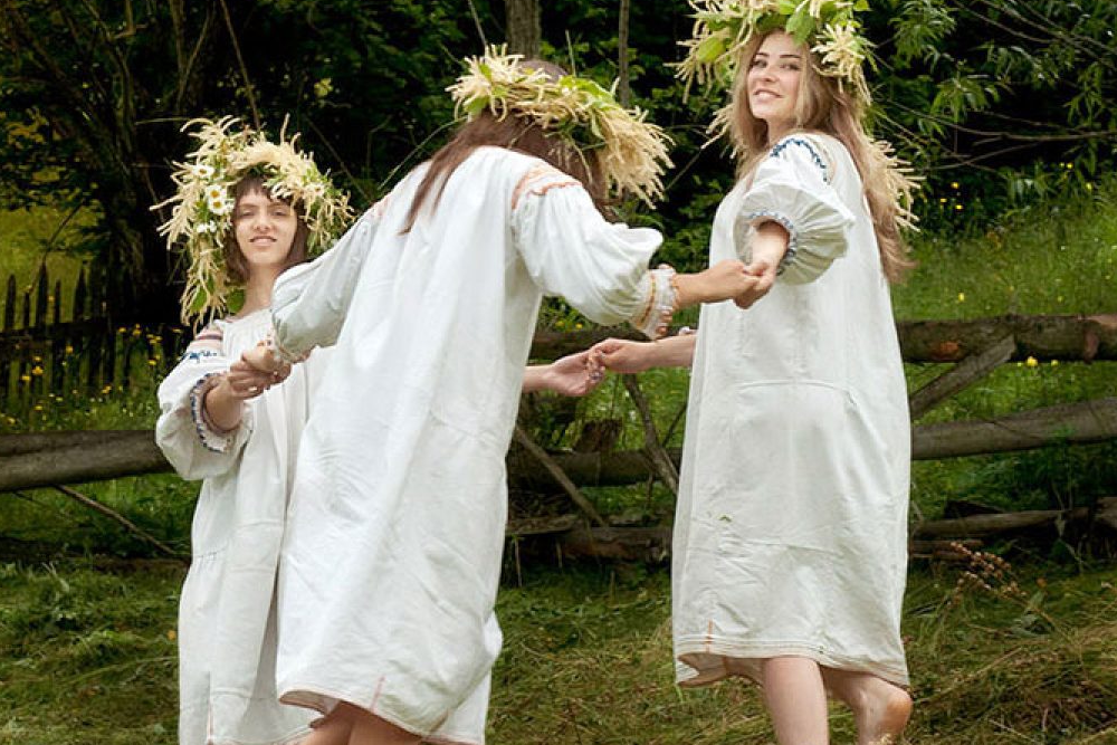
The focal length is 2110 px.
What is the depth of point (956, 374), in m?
7.36
